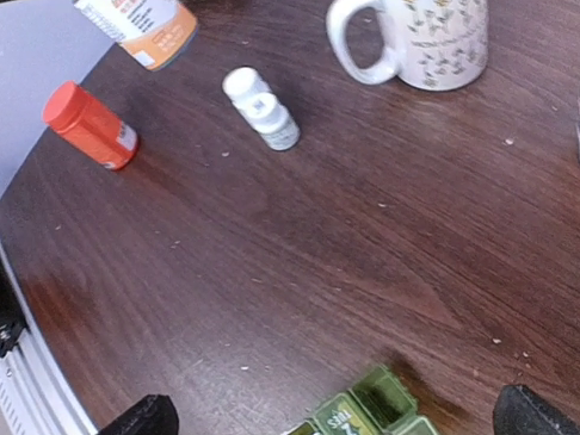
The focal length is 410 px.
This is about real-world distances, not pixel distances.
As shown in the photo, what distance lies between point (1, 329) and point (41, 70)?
1.344ft

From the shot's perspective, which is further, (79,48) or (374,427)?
(79,48)

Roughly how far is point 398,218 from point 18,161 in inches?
25.55

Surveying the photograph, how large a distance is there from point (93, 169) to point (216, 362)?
29.4cm

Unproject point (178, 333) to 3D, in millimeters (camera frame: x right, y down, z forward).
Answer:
(-95, 98, 326)

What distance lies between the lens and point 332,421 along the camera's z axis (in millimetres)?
232

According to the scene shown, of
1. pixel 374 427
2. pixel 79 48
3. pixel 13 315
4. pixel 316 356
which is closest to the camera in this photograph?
pixel 374 427

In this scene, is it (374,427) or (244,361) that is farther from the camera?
(244,361)

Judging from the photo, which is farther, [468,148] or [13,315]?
[13,315]

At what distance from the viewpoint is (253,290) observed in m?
0.314

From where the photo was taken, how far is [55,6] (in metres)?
0.520

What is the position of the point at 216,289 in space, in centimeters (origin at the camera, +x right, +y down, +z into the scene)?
(-6.1, 5.9, 32.8)

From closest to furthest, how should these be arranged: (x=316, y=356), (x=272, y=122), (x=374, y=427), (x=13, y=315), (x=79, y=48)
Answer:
(x=374, y=427), (x=316, y=356), (x=272, y=122), (x=13, y=315), (x=79, y=48)

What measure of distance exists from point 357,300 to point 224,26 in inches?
14.81

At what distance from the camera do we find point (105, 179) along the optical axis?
0.439m

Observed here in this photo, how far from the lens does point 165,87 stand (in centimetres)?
46.2

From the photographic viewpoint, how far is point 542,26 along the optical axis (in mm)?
300

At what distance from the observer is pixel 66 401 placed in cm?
34.6

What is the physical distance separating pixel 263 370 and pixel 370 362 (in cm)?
8.0

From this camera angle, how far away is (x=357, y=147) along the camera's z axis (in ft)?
1.073

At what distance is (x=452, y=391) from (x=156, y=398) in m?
0.204

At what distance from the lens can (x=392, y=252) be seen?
28.3 centimetres

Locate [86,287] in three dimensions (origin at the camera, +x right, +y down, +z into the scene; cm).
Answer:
(-21.6, 7.5, 38.9)
